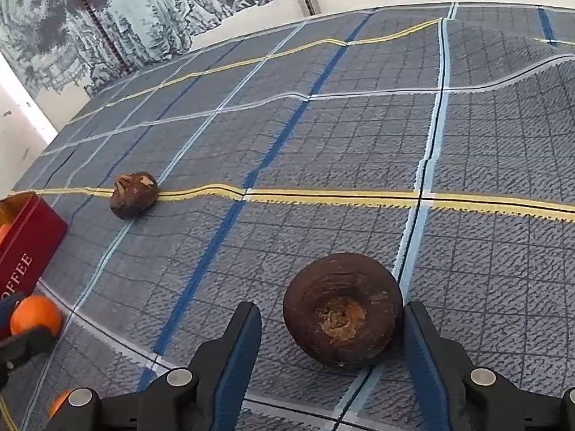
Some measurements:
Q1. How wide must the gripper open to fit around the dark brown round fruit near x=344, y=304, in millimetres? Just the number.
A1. 38

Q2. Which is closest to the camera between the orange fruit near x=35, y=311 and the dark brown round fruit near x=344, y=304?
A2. dark brown round fruit

